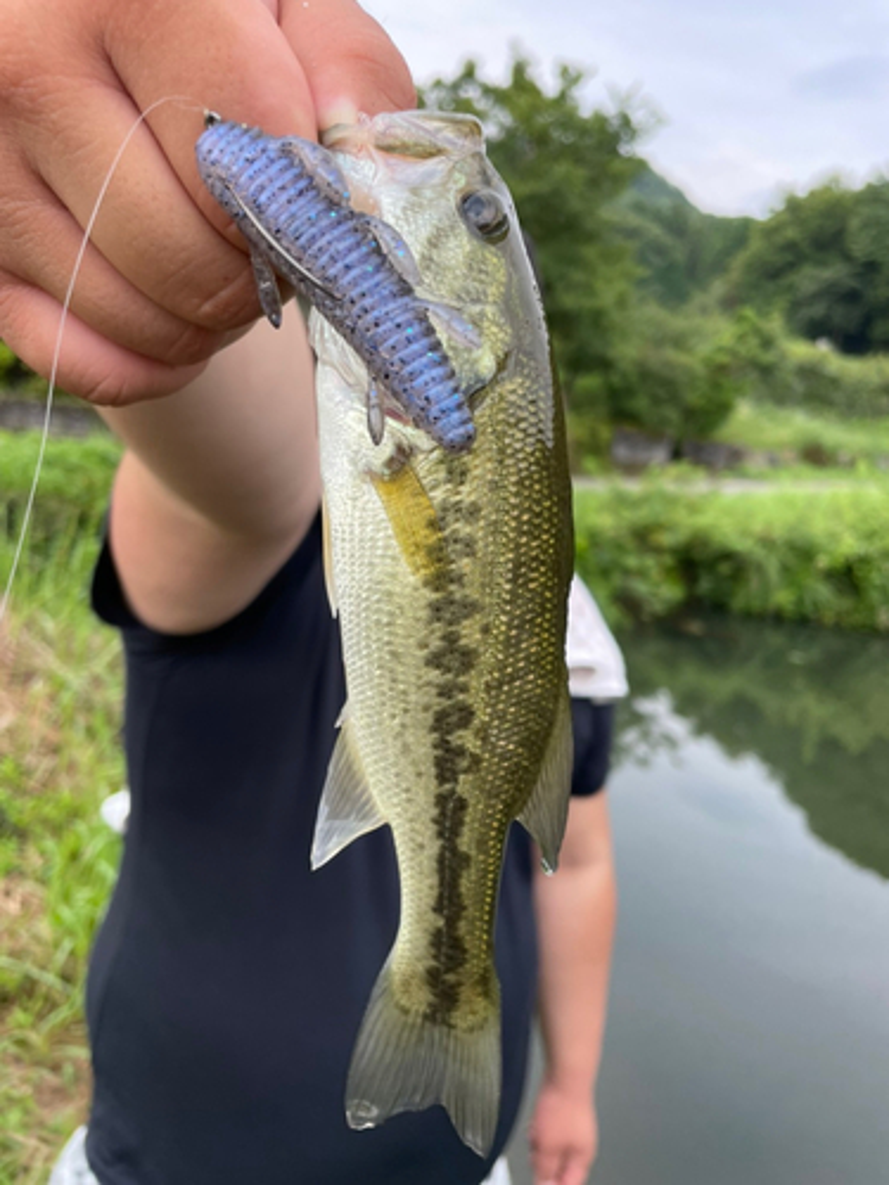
far object the blue lure at pixel x=340, y=273 vs the largemouth bass at pixel x=439, y=610: The largemouth bass
width of the largemouth bass at pixel x=439, y=610: 55 millimeters
larger of pair the largemouth bass at pixel x=439, y=610 and the blue lure at pixel x=340, y=273: The largemouth bass
